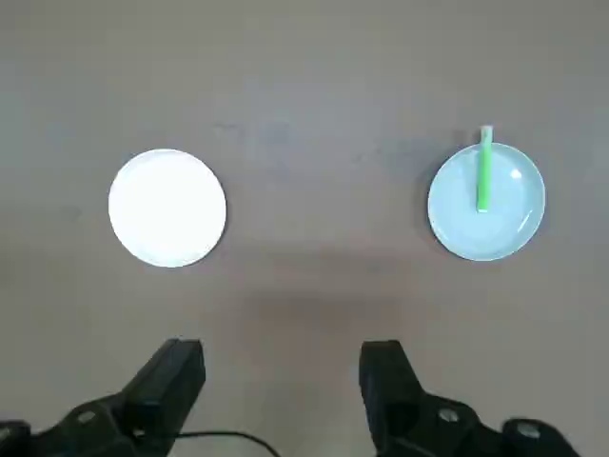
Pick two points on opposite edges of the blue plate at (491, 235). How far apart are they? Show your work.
Actual size ≈ 18.6 cm
Edge pixels: (428, 201), (544, 201)
Apparent size = 544 − 428 = 116 px
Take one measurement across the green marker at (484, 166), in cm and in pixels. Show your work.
Actual size ≈ 13.2 cm
Edge pixels: (482, 212), (486, 126)
Apparent size = √((486 − 482)² + (212 − 126)²) = 86 px
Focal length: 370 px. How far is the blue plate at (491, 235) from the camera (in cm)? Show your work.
Depth = focal length × actual size / apparent size = 370 × 18.6 / 116 = 59.3 cm
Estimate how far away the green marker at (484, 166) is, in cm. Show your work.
Depth = focal length × actual size / apparent size = 370 × 13.2 / 86 = 56.8 cm
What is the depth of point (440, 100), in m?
0.572
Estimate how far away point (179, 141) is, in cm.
57.6
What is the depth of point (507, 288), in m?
0.608
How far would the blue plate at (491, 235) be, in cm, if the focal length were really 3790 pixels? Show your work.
Depth = focal length × actual size / apparent size = 3790 × 18.6 / 116 = 607.7 cm
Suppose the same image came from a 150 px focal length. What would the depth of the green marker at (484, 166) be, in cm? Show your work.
Depth = focal length × actual size / apparent size = 150 × 13.2 / 86 = 23.0 cm
